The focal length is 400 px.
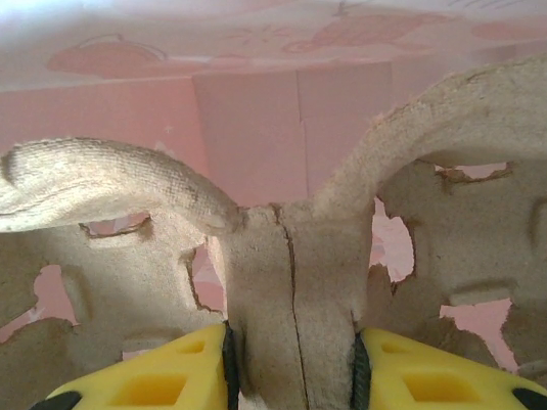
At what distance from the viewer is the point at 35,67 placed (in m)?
0.196

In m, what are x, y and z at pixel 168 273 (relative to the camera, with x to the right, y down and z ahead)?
(-0.032, 0.021, 0.124)

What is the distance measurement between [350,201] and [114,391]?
0.052 metres

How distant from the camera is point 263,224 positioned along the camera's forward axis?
0.078 meters

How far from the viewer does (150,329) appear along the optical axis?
13.3 cm

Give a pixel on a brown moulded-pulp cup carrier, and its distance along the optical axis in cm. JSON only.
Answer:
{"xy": [98, 179], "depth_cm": 7.7}

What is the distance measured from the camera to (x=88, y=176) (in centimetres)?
7.7

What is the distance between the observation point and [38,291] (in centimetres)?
13.3

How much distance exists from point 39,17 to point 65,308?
123 mm

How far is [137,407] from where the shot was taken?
60mm

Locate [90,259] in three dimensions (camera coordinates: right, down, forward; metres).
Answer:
(-0.056, 0.017, 0.126)

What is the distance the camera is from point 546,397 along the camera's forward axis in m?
0.059

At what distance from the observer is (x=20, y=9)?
168mm

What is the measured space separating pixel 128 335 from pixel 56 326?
0.076 feet

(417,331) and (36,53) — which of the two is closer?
(417,331)

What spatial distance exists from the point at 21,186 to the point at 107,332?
7.4cm

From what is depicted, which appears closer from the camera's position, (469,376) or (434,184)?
(469,376)

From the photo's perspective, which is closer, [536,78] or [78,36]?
[536,78]
